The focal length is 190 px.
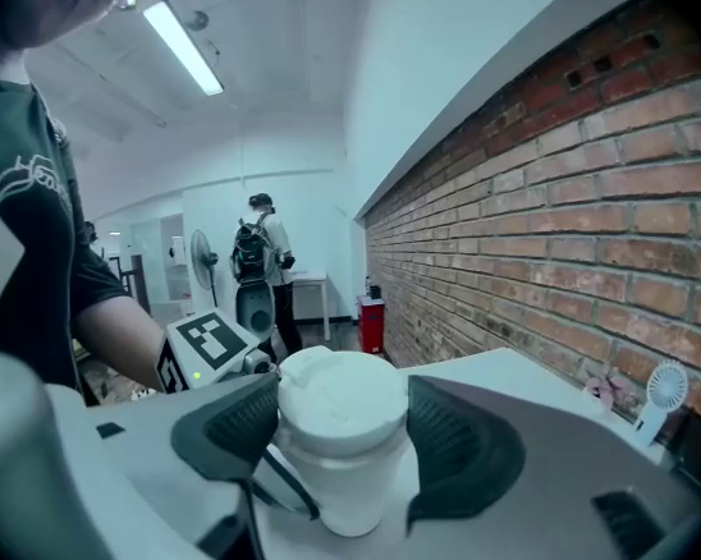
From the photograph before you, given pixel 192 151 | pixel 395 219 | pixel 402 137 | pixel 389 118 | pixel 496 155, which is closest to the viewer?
pixel 496 155

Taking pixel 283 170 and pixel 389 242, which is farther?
pixel 283 170

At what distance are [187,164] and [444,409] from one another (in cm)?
339.4

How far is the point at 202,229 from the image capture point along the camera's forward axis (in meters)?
2.141

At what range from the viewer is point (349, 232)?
2332 mm

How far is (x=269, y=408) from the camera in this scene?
77 mm

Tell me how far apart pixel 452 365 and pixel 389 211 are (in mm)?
1209

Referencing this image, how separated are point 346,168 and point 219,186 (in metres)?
1.686

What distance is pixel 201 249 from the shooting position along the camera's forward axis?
1.911 m

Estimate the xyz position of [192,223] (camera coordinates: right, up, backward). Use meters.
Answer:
(-2.139, 0.768, -2.105)

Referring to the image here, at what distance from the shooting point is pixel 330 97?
189.4 cm

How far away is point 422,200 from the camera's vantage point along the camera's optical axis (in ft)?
2.885

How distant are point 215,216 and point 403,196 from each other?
235.9cm

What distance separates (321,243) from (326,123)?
163.8cm

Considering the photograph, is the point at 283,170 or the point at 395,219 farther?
the point at 283,170

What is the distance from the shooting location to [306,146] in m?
2.138

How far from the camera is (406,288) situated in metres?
1.184

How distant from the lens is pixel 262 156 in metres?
2.085

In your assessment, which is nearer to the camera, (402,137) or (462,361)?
(462,361)

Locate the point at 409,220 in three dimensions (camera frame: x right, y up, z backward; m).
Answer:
(0.340, 0.338, -1.049)

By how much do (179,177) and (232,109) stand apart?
1.208 m

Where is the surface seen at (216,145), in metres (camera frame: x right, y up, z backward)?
(-1.800, 1.828, -1.953)

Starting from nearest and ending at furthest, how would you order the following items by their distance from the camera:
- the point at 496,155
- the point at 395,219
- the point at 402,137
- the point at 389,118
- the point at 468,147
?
the point at 496,155 < the point at 468,147 < the point at 402,137 < the point at 389,118 < the point at 395,219
